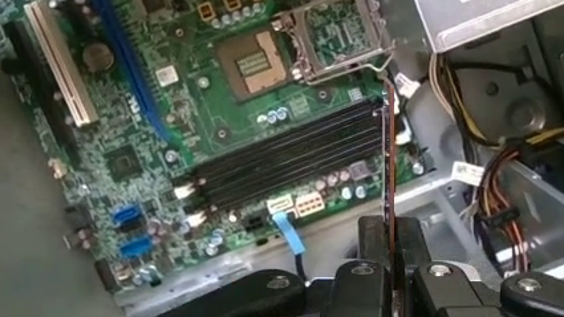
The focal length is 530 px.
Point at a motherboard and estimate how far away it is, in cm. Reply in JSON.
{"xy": [194, 61], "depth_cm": 36.0}
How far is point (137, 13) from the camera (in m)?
0.355
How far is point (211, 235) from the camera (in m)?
0.368
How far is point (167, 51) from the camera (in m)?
0.358
